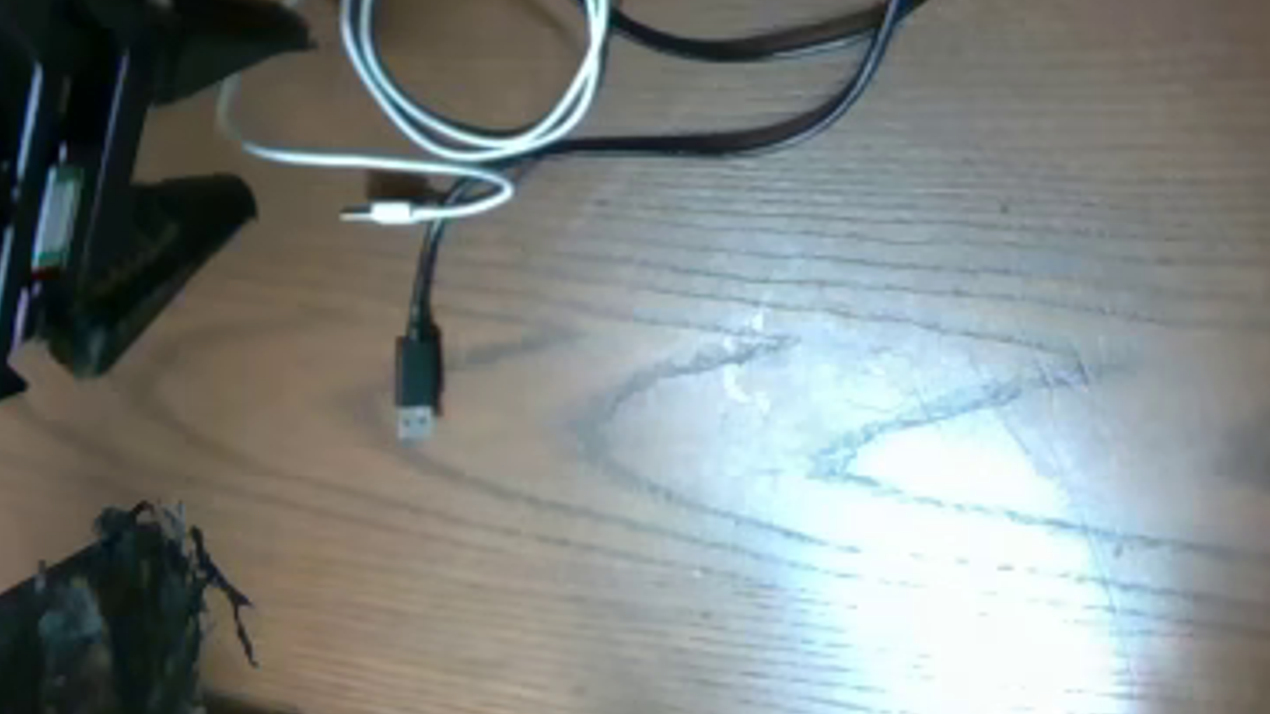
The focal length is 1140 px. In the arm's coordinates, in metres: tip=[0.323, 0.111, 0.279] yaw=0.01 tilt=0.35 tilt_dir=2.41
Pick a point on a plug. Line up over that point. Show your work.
Plug: pixel (421, 344)
Going straight down, the gripper lands at: (970, 143)
Gap right in the picture ≈ -0.203 m
Gap up in the picture ≈ -0.086 m
Picture right, in the arm's axes = (cos(yaw), sin(yaw)) = (cos(0.01), sin(0.01)) = (1.000, 0.010)
Picture up, in the arm's axes = (-sin(yaw), cos(yaw)) = (-0.010, 1.000)
Move = gap right * picture right + gap up * picture up = -0.203 * (1.000, 0.010) + (-0.086) * (-0.010, 1.000) = (-0.202, -0.088) m
New position = tip + move = (0.323, 0.111) + (-0.202, -0.088) = (0.121, 0.023) m
Length of the move = sqrt((-0.202)^2 + (-0.088)^2) = 0.220 m
Already lined up (within 0.02 m)? 0.220 >= 0.02, so no
